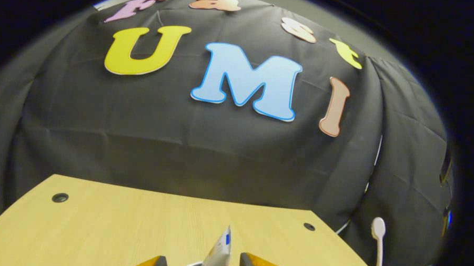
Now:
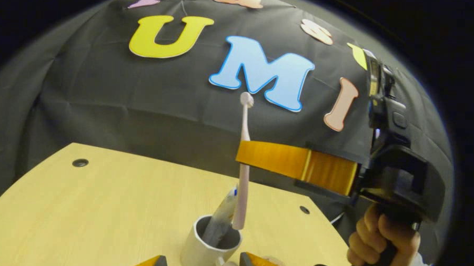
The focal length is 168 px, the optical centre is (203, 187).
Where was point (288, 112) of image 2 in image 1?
[281, 123]
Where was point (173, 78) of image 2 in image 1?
[152, 96]
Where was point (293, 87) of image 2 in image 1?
[283, 93]
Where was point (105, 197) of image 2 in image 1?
[85, 238]
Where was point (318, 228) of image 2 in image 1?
[326, 244]
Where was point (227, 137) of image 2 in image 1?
[216, 158]
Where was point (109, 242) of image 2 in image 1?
out of view
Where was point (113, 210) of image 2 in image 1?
[94, 253]
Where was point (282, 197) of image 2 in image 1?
[283, 216]
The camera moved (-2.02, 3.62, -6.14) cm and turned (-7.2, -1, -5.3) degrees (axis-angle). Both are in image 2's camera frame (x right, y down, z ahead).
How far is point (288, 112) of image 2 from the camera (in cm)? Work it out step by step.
Same point in image 1: (281, 123)
Lens distortion: too large to triangulate
Depth by eye ~ 56.0 cm
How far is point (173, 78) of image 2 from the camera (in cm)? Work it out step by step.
Same point in image 1: (152, 96)
Lens distortion: too large to triangulate
Depth by eye ~ 48.1 cm
